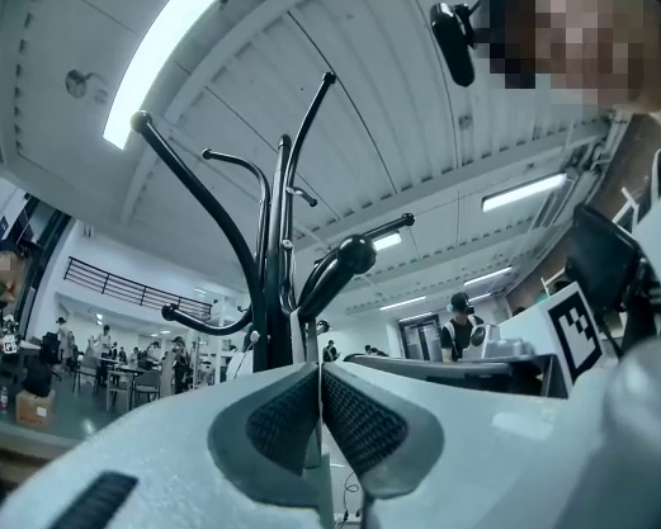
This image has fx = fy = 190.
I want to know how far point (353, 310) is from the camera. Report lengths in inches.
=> 173.6
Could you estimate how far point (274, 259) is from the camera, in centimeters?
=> 20.2
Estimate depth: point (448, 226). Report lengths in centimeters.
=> 261.2
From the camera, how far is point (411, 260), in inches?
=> 137.1
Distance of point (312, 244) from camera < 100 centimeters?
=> No.
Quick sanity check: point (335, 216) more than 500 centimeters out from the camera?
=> No.
